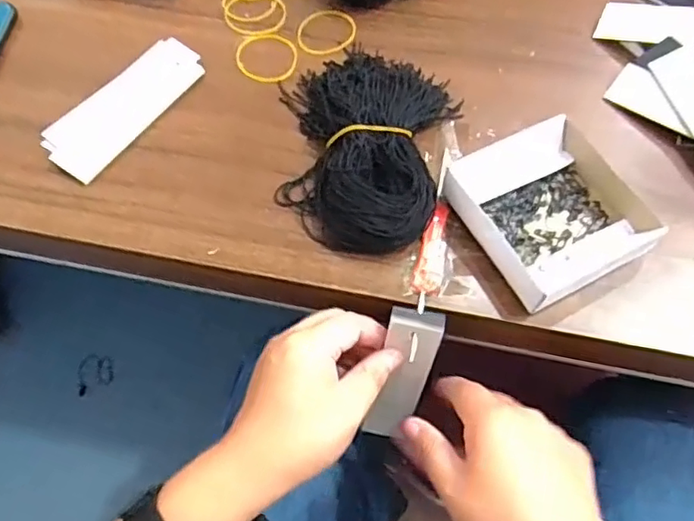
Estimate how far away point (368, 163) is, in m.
0.393
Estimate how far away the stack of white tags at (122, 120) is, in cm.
44.1
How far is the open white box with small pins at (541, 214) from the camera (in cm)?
38.8
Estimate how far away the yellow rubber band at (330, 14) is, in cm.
47.6
